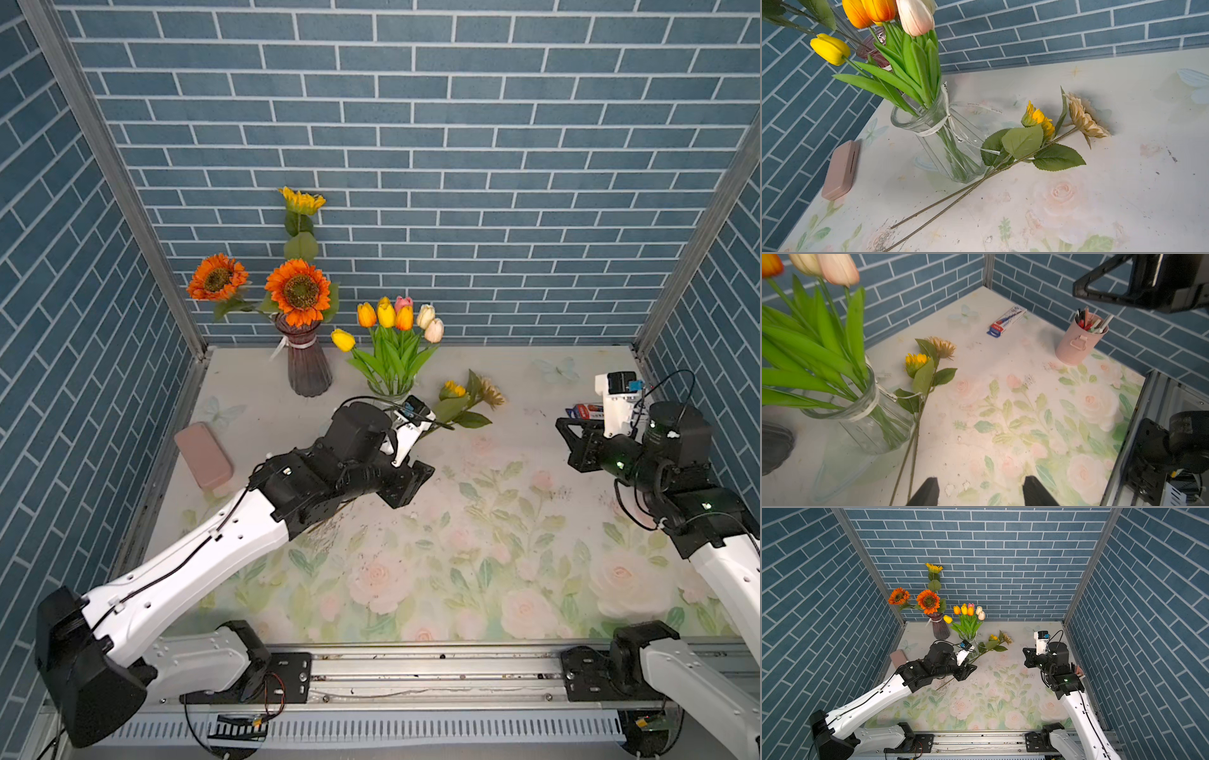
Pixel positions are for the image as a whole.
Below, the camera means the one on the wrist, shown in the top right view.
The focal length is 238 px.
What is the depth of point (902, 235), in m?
0.48
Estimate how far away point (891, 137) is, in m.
0.68
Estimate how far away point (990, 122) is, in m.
0.56
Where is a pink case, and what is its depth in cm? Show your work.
Position in the image: (839, 171)
Opposite edges: (833, 200), (851, 141)
Size in pixels = √((851 - 833)² + (200 - 141)²) = 62 px
Physical size ≈ 15.8 cm
Depth = focal length · physical size / size in pixels = 238 · 15.8 / 62 = 60.7 cm
